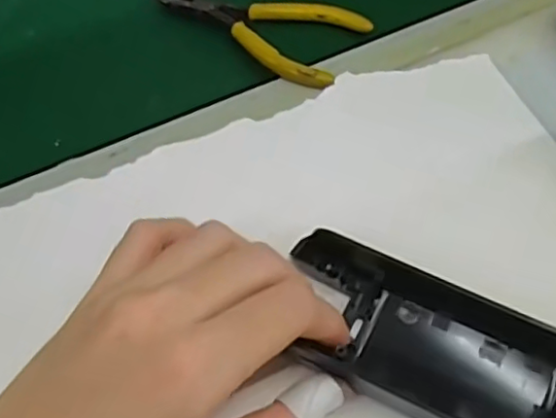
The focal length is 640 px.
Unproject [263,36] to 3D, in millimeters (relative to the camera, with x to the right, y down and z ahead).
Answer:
(-7, -87, 325)

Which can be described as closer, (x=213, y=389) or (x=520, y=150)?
(x=213, y=389)

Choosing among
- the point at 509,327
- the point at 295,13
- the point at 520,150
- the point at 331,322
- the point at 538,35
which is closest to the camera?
the point at 331,322

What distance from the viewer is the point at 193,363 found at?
0.549 feet

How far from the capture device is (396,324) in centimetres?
23.2

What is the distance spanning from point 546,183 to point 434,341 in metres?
0.088

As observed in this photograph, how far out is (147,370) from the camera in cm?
16.7

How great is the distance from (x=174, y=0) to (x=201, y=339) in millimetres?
228

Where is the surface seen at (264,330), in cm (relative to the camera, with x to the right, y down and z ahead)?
(-0.4, 3.4, 17.9)

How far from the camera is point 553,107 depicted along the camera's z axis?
28.4cm

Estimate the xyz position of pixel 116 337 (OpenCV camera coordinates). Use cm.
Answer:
(-4.4, 3.5, 17.4)

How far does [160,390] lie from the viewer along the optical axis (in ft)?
0.543

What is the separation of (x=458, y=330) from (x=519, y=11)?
0.178 meters

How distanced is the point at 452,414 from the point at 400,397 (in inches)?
0.73

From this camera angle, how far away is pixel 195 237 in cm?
20.7

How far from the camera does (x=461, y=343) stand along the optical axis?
227mm

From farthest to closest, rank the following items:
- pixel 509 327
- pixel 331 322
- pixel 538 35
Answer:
pixel 538 35 > pixel 509 327 > pixel 331 322

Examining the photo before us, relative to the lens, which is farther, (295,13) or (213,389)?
(295,13)

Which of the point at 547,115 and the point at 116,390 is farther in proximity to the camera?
the point at 547,115

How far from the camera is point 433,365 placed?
0.741ft

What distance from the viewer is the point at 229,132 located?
0.276m

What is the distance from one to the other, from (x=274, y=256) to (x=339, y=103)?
104 mm

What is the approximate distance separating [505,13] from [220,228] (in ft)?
0.665
